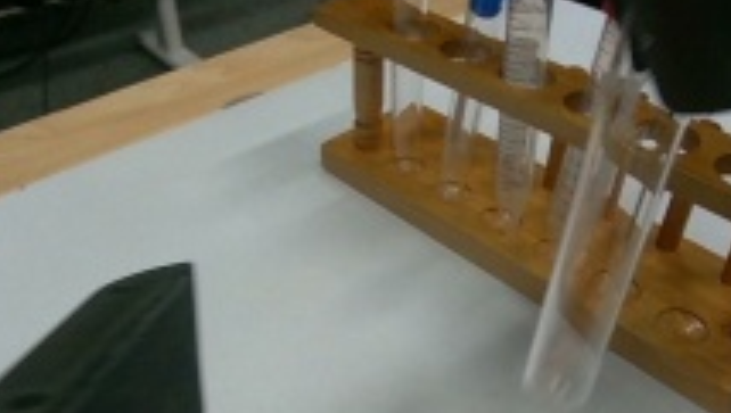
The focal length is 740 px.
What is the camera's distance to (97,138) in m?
0.456

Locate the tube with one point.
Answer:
(596, 209)

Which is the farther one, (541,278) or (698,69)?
(541,278)

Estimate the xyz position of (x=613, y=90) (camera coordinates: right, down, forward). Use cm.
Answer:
(3.9, -1.8, 11.8)

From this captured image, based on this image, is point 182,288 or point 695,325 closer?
point 182,288

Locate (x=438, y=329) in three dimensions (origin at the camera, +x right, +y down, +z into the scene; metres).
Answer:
(0.030, 0.050, 0.297)

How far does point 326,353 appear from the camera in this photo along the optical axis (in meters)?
0.287

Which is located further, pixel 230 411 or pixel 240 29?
pixel 240 29

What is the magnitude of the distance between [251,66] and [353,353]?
0.981ft

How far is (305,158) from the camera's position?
39.9 centimetres

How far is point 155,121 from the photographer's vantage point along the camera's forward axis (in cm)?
47.2

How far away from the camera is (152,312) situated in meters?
0.086

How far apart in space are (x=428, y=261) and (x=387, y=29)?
0.101 meters

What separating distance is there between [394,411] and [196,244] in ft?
0.427

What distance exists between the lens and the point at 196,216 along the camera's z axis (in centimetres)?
35.9

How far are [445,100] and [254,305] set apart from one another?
0.641 ft

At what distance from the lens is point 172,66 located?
1.873 metres

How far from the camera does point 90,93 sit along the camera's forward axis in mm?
1778
